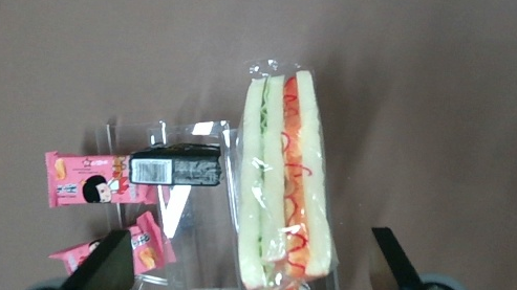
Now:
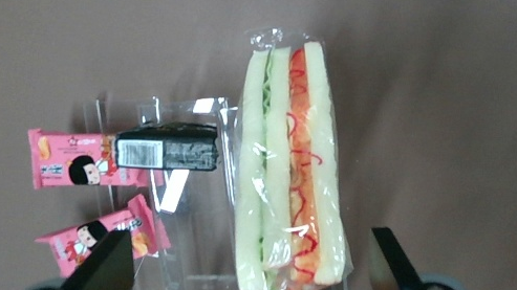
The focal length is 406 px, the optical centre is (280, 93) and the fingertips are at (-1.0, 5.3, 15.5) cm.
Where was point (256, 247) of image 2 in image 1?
[256, 245]
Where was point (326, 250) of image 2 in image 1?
[315, 247]
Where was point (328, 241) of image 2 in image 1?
[317, 239]
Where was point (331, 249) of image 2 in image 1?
[319, 246]
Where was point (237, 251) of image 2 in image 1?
[239, 252]
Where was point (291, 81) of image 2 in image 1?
[284, 104]
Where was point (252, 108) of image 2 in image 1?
[251, 128]
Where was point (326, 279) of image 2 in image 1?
[315, 271]
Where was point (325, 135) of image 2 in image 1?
[314, 150]
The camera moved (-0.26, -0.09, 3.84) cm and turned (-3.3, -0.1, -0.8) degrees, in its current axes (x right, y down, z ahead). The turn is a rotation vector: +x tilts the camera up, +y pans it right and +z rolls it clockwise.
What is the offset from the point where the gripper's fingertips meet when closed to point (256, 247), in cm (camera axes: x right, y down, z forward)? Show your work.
In image 1: (256, 245)
Lens distortion: small
With the camera's turn undone = (256, 245) rotated by (3.3, 0.1, 0.8) degrees = (255, 219)
Shift in y = 219 - 247 = -28 px
Pixels from centre = 219 - 93 = 126 px
Depth = (focal length × move down - pixels from centre × move ahead) / shift = (406 × (-0.09) - 126 × 3.84) / (-28) = (-36.54 - 483.84) / (-28) = -520.38 / (-28) = 18.6 cm
Right of the camera = (x - centre x) × depth / focal length = (256 - 280) × 18.6 / 406 = -1.1 cm
Down from the camera = (y - centre y) × depth / focal length = (247 - 93) × 18.6 / 406 = 7.1 cm
From the fingertips = (right, down, depth) - fingertips = (-1.1, 7.1, 18.6) - (-1.0, 5.3, 15.5) = (-0.1, 1.8, 3.1) cm
Is that point where the fingertips would close? no
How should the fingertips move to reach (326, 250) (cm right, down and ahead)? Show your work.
In image 1: (315, 247)
Lens distortion: small
With the camera's turn undone = (315, 247) rotated by (3.3, 0.1, 0.8) degrees = (313, 221)
Shift in y = 221 - 250 = -29 px
Pixels from centre = 221 - 93 = 128 px
Depth = (focal length × move down - pixels from centre × move ahead) / shift = (406 × (-0.09) - 128 × 3.84) / (-29) = (-36.54 - 491.52) / (-29) = -528.06 / (-29) = 18.2 cm
Right of the camera = (x - centre x) × depth / focal length = (326 - 280) × 18.2 / 406 = 2.1 cm
Down from the camera = (y - centre y) × depth / focal length = (250 - 93) × 18.2 / 406 = 7.0 cm
From the fingertips = (right, down, depth) - fingertips = (2.1, 7.0, 18.2) - (-1.0, 5.3, 15.5) = (3.1, 1.7, 2.7) cm
Is that point where the fingertips would close? no
